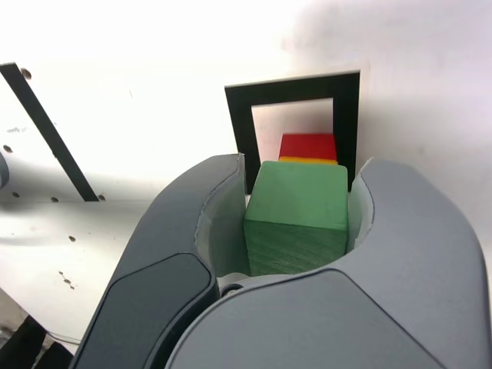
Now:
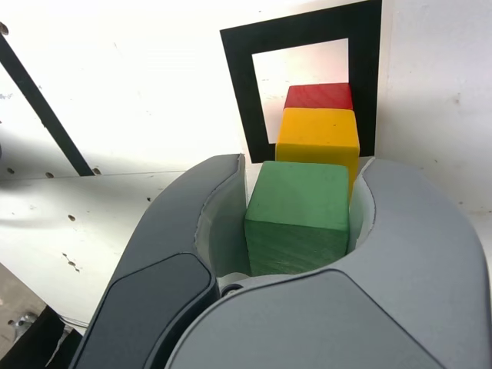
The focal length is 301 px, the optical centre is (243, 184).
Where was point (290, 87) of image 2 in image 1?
[284, 135]
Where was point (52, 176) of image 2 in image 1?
[57, 200]
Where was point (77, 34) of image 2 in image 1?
[95, 81]
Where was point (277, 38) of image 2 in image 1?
[274, 95]
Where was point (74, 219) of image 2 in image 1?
[74, 240]
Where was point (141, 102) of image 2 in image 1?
[149, 140]
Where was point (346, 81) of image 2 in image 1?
[331, 132]
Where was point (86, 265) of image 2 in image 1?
[81, 283]
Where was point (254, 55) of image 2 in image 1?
[253, 108]
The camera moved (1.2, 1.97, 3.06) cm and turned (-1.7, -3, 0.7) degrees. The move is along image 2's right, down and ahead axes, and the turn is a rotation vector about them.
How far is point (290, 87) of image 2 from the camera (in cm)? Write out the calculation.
In image 1: (284, 135)
Lens distortion: small
Without the rotation = (284, 135) rotated by (1.7, 3, -0.7) degrees = (300, 125)
Shift in y = 125 - 87 = 38 px
Pixels from centre = 125 - 184 = -59 px
Depth = (focal length * move down - pixels from centre * move ahead) / shift = (301 * 1.97 - (-59) * 3.06) / 38 = (592.97 - (-180.54)) / 38 = 773.51 / 38 = 20.4 cm
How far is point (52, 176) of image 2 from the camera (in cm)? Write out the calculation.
In image 1: (57, 200)
Lens distortion: small
Without the rotation = (57, 200) rotated by (1.7, 3, -0.7) degrees = (78, 193)
Shift in x = 78 - 52 = 26 px
Pixels from centre = 78 - 243 = -165 px
Depth = (focal length * move right - pixels from centre * move ahead) / shift = (301 * 1.2 - (-165) * 3.06) / 26 = (361.2 - (-504.9)) / 26 = 866.1 / 26 = 33.3 cm
